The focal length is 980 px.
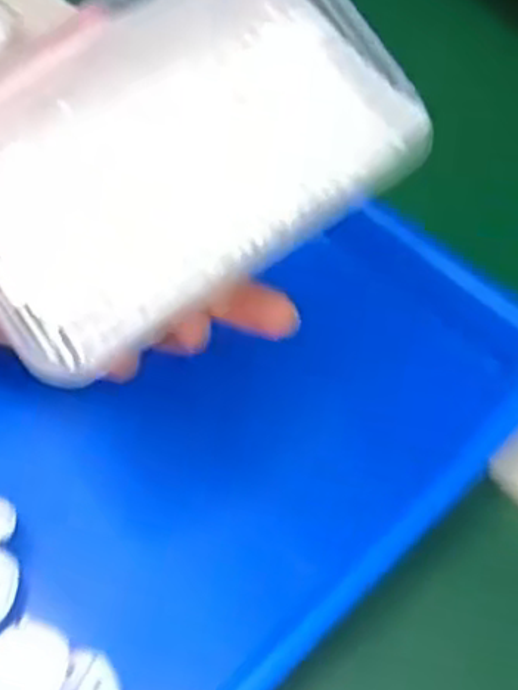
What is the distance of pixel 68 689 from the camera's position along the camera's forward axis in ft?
1.239

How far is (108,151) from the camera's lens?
1.195 feet

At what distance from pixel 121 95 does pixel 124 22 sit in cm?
2.4

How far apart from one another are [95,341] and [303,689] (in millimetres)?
520

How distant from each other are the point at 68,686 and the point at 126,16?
25.5cm

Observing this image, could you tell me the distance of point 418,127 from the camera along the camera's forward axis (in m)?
0.368

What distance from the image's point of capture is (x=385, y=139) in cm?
36.6

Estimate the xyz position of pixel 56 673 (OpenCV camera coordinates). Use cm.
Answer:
(-8.1, 13.1, 37.6)

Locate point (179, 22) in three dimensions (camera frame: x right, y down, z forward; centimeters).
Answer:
(-3.0, -11.6, 37.4)

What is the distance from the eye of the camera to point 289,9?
38.5 centimetres

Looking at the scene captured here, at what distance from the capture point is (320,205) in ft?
1.188

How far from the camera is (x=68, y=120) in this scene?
0.362 metres

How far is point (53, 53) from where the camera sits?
1.181ft

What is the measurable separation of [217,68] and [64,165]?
0.068 m

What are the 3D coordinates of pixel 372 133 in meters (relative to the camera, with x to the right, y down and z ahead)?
(0.040, -0.075, 0.367)

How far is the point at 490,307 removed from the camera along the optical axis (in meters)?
0.464
